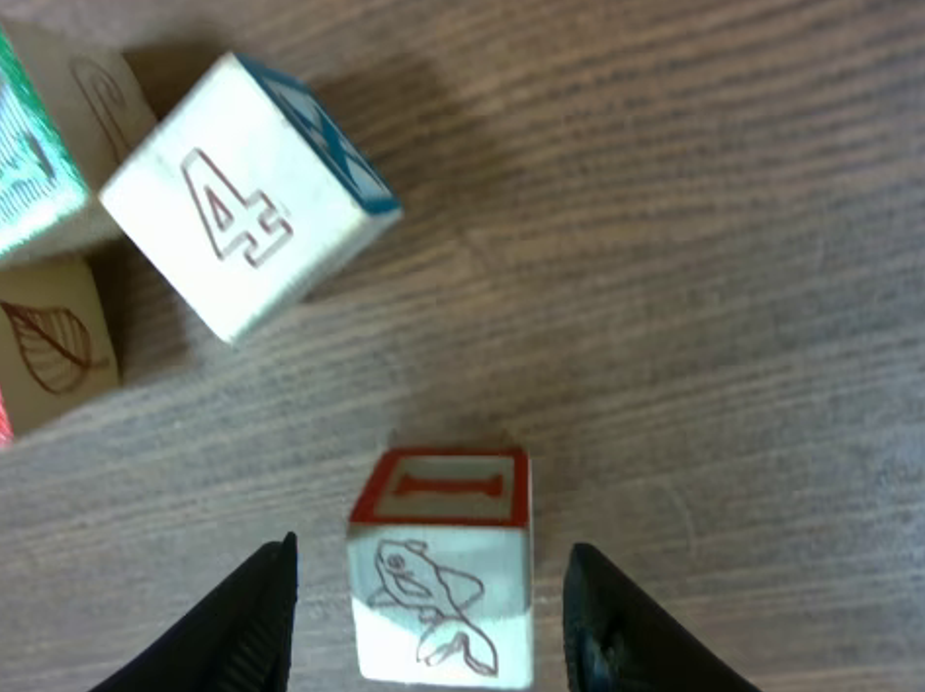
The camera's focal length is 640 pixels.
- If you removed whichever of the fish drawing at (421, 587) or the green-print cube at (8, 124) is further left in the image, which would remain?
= the fish drawing
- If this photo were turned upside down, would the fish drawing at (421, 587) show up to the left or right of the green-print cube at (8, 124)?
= left
